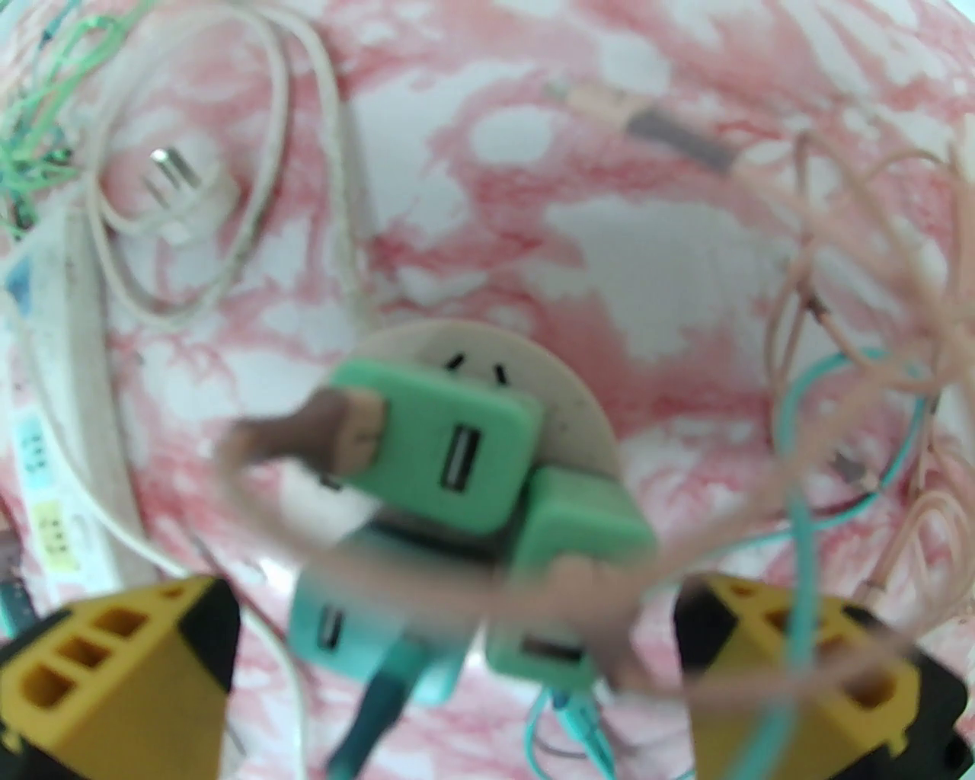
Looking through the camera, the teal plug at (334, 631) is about 0.095 m away.
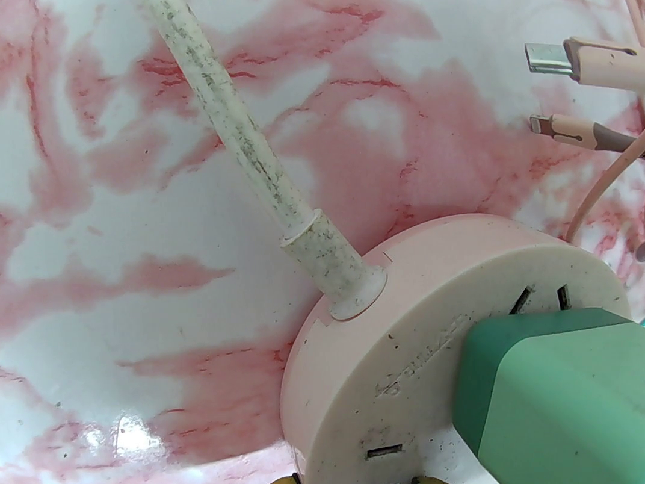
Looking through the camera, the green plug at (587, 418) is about 0.049 m away.
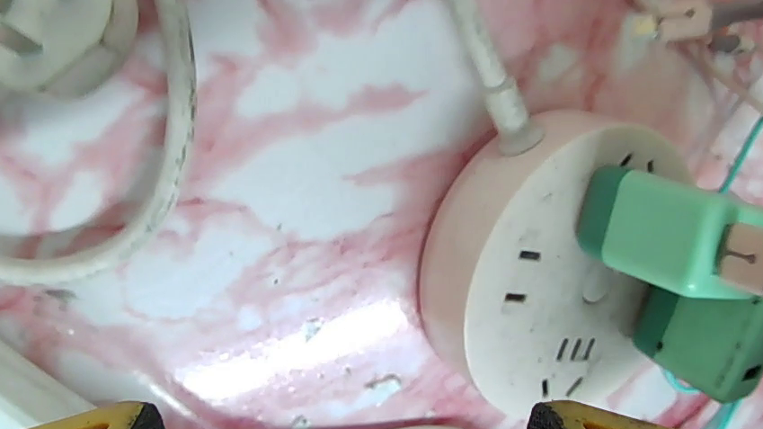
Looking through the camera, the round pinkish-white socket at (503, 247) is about 0.157 m away.
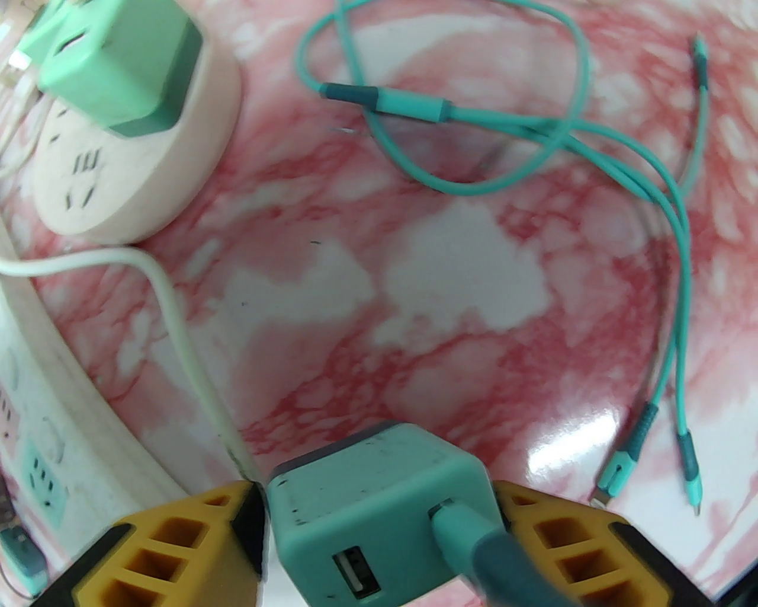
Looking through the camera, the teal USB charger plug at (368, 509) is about 0.059 m away.
